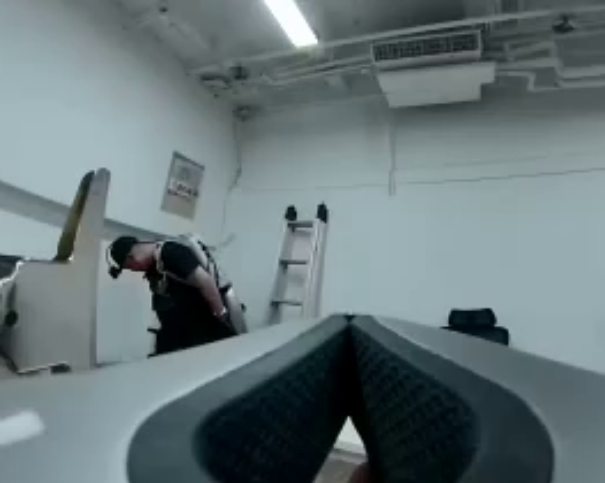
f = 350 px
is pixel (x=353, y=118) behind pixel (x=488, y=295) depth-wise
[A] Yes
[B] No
[A] Yes
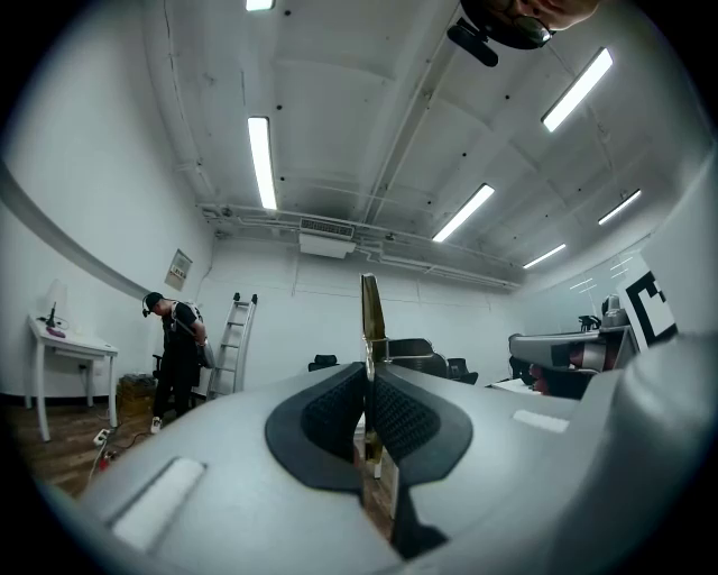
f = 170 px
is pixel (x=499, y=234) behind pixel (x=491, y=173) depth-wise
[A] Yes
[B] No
[A] Yes
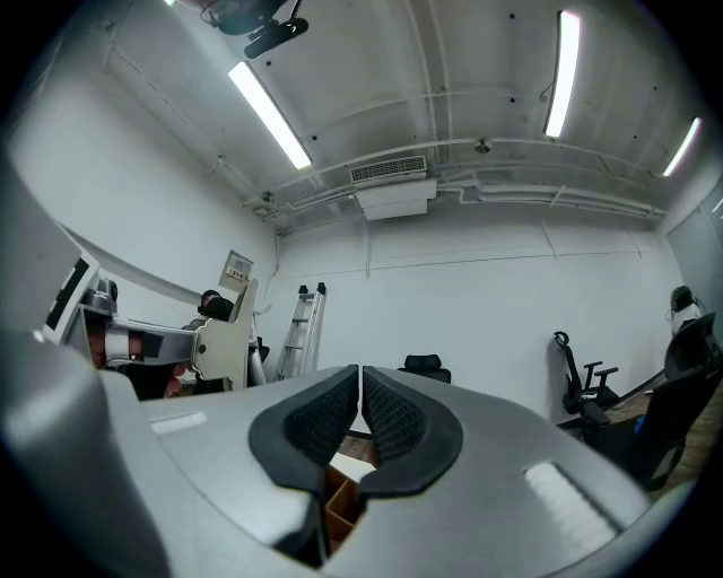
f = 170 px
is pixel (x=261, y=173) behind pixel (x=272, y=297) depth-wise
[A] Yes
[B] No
[B] No
